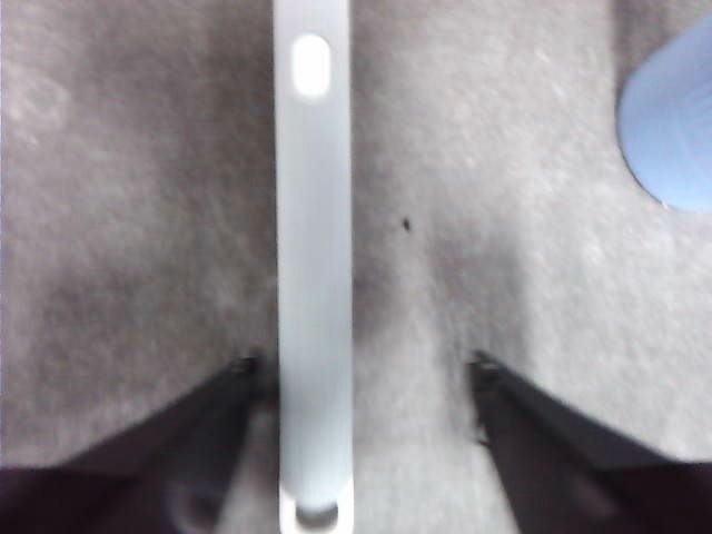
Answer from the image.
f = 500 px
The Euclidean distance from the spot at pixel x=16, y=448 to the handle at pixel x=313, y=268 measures 83 mm.
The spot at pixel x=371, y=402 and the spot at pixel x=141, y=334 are 64 mm apart.
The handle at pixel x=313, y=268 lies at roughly 123 mm from the camera.
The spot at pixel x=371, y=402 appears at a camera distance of 144 mm.
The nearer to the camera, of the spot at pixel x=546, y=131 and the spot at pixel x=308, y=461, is the spot at pixel x=308, y=461.
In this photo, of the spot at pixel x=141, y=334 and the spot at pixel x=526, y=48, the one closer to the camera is the spot at pixel x=141, y=334.
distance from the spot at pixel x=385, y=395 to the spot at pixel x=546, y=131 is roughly 102 mm
